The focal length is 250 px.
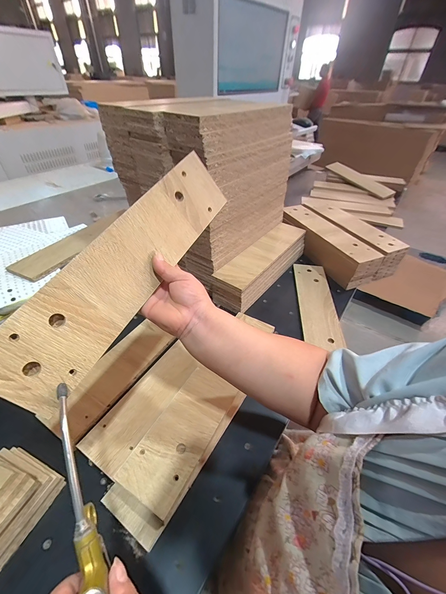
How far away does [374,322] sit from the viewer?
6.201ft

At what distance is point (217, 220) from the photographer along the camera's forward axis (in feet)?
1.836

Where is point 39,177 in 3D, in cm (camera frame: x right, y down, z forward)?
(-75.0, -49.1, 103.5)

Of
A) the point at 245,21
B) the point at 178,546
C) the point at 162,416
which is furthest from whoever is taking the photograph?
the point at 245,21

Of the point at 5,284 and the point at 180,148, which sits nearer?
the point at 180,148

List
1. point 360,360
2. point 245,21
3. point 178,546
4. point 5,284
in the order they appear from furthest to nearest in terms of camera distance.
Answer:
point 245,21 > point 5,284 > point 178,546 > point 360,360

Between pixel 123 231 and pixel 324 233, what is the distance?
2.073 feet

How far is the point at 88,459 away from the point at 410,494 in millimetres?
416

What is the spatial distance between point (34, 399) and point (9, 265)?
49.1 cm

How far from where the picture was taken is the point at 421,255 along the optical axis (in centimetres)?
233.0

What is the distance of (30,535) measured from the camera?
33.4 centimetres

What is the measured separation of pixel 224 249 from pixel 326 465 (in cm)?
49.2

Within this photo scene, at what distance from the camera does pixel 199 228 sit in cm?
38.1

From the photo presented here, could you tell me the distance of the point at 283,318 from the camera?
0.633m

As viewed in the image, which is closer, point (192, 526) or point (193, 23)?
point (192, 526)

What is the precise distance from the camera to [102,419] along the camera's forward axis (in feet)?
1.420

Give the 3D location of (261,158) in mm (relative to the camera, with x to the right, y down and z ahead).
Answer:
(92, -330, 601)

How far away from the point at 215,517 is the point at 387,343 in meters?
1.865

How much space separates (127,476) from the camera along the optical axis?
13.82 inches

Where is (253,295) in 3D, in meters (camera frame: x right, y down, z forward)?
(0.080, -0.003, 0.659)

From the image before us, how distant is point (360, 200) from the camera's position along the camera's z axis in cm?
114.6

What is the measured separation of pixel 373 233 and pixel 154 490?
838 millimetres

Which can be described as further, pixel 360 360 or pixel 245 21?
pixel 245 21
